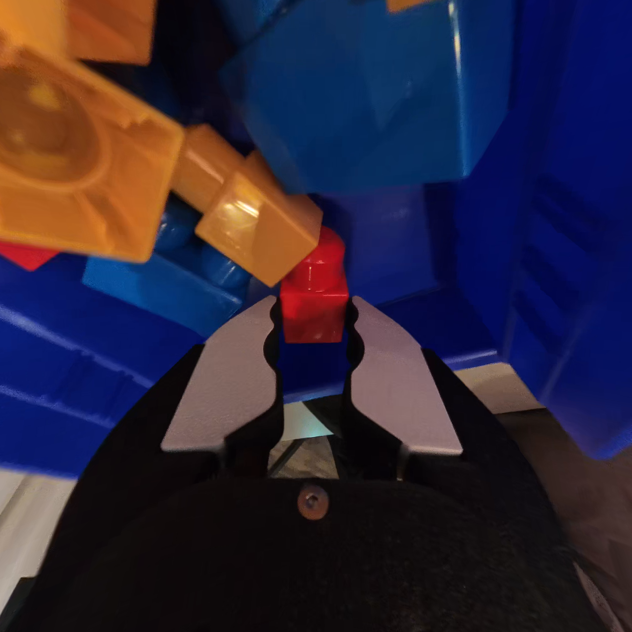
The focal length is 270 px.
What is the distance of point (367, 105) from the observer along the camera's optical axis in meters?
0.057

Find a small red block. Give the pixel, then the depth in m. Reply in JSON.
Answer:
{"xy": [313, 318], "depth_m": 0.129}

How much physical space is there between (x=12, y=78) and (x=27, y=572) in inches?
104.10

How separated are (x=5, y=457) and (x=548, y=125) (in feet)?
0.668

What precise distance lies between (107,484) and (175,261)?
0.085 meters

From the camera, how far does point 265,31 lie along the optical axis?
0.191ft

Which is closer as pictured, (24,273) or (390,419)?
(390,419)

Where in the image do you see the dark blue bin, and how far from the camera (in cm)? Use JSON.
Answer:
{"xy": [68, 376], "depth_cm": 12.5}

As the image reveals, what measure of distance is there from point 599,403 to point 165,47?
180mm

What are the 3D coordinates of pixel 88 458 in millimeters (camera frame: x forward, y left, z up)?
(126, 109, -68)

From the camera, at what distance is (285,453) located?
1919 millimetres

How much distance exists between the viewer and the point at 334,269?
0.114 m

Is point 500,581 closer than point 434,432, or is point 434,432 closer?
point 500,581

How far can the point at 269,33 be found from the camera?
5.8 cm

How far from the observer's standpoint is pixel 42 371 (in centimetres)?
11.7

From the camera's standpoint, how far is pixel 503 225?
0.308 ft

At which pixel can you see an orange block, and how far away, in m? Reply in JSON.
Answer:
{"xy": [260, 236], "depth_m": 0.099}

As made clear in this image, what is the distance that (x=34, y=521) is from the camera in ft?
5.268

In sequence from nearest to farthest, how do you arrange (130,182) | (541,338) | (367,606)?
(367,606) < (130,182) < (541,338)

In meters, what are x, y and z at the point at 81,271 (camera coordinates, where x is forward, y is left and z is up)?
(0.138, 0.122, 0.023)
